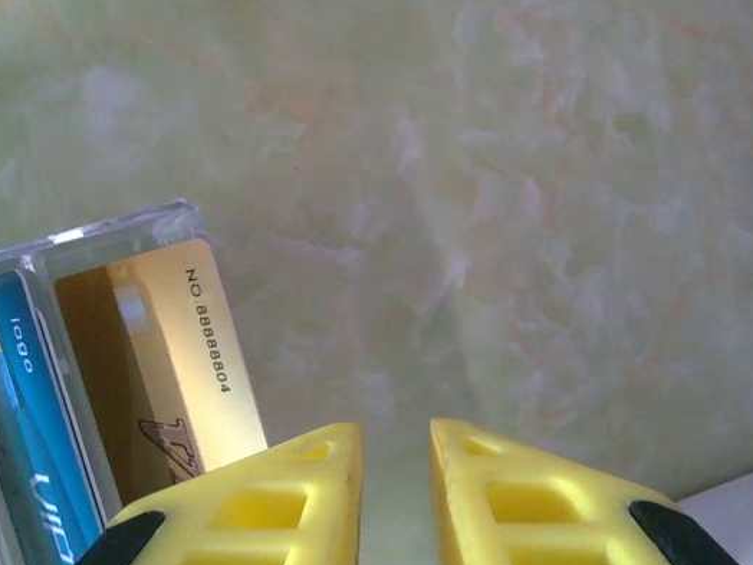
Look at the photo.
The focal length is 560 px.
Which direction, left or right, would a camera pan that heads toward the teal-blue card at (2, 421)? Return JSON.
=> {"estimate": "left"}
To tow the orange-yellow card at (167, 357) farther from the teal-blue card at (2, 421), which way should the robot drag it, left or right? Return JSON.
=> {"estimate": "right"}
